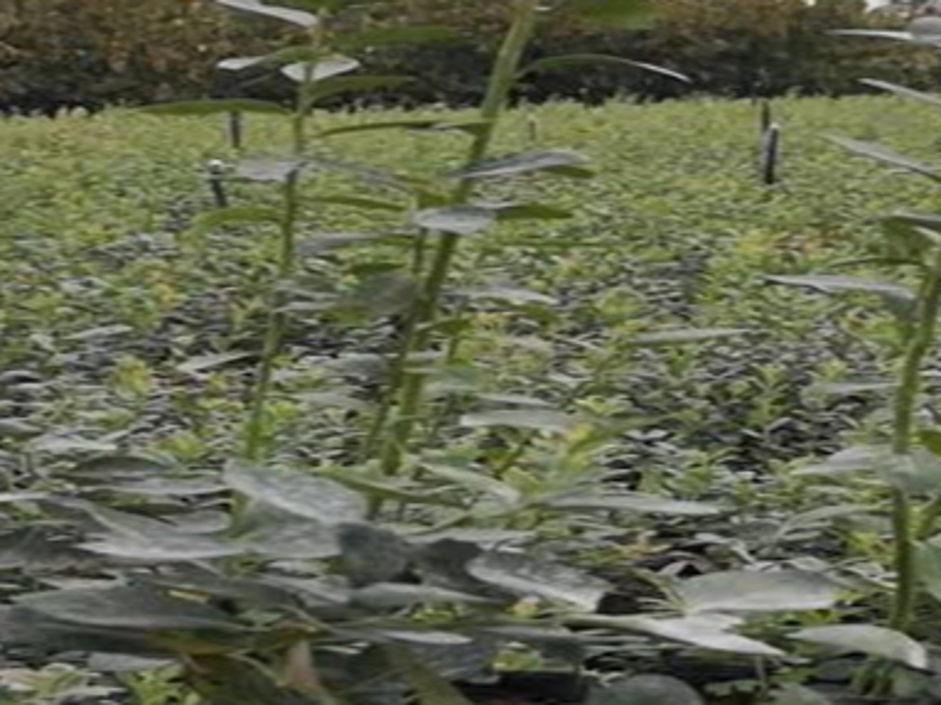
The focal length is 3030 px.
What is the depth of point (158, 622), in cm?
116.9
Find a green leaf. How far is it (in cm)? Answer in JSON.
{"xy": [128, 610], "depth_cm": 118.3}
